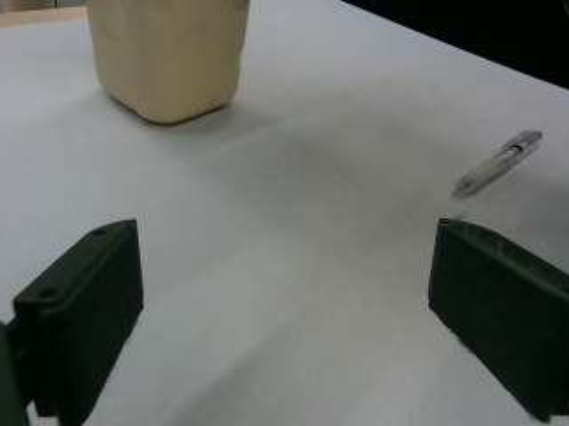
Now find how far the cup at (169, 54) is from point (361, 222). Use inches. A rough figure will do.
6 in
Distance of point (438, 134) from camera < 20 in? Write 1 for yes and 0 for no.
1
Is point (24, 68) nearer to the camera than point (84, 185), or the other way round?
point (84, 185)
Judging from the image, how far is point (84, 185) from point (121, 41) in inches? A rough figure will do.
4 in
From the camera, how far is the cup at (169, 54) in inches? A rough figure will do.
8 in
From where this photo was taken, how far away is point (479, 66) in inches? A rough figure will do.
19 in
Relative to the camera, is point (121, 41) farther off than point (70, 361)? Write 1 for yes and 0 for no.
1
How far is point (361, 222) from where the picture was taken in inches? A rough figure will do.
9 in
